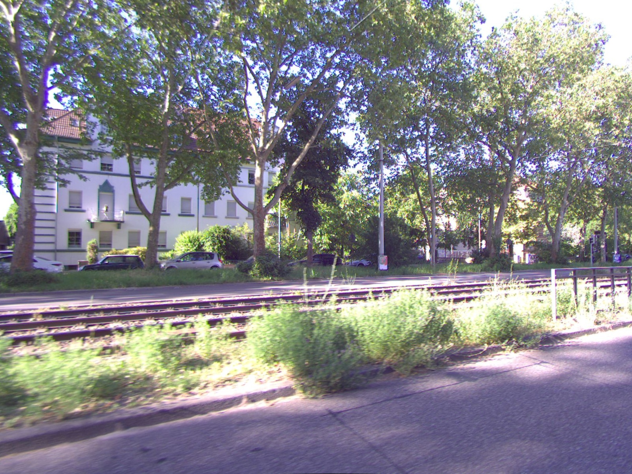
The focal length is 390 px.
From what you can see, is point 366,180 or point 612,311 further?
point 366,180

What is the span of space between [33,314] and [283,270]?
1280 cm

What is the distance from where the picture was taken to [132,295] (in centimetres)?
1201

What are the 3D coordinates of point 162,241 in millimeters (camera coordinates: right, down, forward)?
(-14631, 433, 38249)

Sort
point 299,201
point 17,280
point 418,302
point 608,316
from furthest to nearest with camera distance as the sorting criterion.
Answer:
point 299,201
point 17,280
point 608,316
point 418,302

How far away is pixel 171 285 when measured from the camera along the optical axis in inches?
647

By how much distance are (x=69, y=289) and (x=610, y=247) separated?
164 ft

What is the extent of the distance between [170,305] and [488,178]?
96.2 ft

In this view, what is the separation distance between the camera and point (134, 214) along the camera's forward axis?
121ft

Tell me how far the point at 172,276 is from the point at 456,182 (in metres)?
23.4

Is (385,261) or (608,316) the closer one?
(608,316)

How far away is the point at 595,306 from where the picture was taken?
24.1 feet

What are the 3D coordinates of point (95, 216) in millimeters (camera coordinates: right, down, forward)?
(-18805, -1694, 34420)

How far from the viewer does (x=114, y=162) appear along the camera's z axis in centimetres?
3624

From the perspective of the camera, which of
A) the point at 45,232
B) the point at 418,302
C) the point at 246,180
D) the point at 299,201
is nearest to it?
the point at 418,302

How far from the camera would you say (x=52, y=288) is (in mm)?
15780

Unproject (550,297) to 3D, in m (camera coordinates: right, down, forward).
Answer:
(4.24, 1.04, 6.78)

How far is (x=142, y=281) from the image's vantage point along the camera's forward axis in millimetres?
17501

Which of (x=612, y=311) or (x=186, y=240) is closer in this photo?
(x=612, y=311)

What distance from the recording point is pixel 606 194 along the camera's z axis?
1479 inches

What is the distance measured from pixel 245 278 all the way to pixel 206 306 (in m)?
10.0

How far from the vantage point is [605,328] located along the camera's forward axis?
20.7 ft

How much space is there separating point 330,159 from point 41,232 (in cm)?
2497
